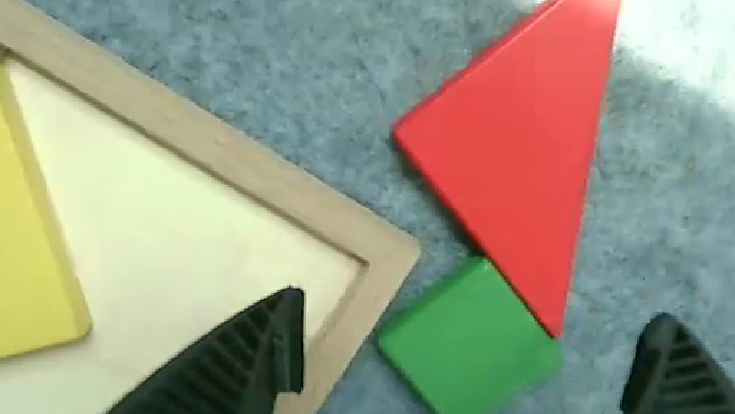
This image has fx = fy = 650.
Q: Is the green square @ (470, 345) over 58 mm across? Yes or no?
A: no
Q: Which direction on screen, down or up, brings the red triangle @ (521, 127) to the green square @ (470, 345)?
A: down
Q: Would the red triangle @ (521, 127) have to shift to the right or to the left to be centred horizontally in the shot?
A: left
